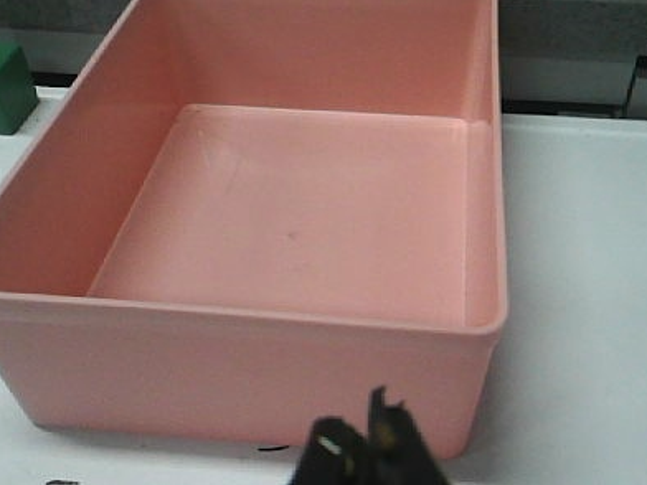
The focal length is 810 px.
How far is the spot at (43,208) from where the picture was taken? Answer in metres.

0.427

Estimate the camera's range to the spot at (76,284). Answer in metres.

0.466

I want to know how far the spot at (42,40) is from the camera. Answer in metres.

0.636

